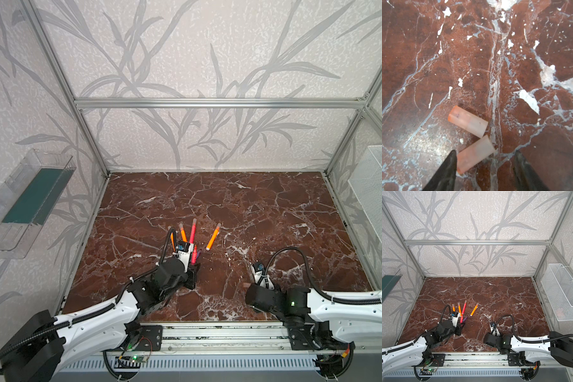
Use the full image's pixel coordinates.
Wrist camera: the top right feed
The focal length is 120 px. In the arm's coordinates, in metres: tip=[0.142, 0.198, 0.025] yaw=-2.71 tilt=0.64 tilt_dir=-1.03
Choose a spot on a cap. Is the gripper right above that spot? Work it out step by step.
Cap: pixel (474, 153)
Going straight down, the gripper lands at: (483, 150)
Error right in the picture: about -0.009 m
Error up in the picture: about -0.003 m
Picture right, in the arm's axes = (cos(yaw), sin(yaw)) = (cos(-2.71), sin(-2.71)) = (-0.908, -0.418)
Picture up, in the arm's axes = (-sin(yaw), cos(yaw)) = (0.418, -0.908)
Move = error right * picture right + error up * picture up = -0.009 * (-0.908, -0.418) + (-0.003) * (0.418, -0.908) = (0.007, 0.006) m
Goal = tip + move = (0.142, 0.198) + (0.007, 0.006) = (0.149, 0.204) m
Length of the move = sqrt(0.007^2 + 0.006^2) = 0.009 m
Lined up (within 0.02 m)? 0.009 < 0.02, so yes
